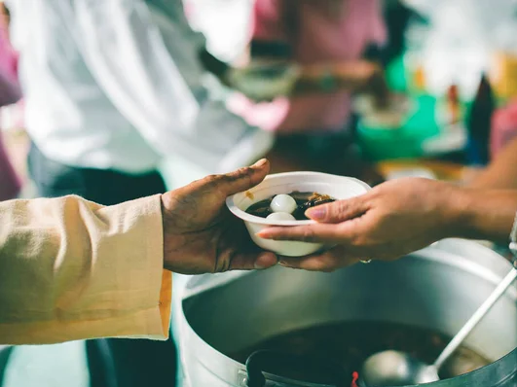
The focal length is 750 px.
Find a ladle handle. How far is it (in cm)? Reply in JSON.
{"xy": [476, 318], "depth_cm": 66.0}
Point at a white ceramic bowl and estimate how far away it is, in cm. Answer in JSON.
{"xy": [288, 187], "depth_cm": 68.3}
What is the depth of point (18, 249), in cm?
60.9
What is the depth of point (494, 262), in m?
0.69
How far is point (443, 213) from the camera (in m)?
0.65
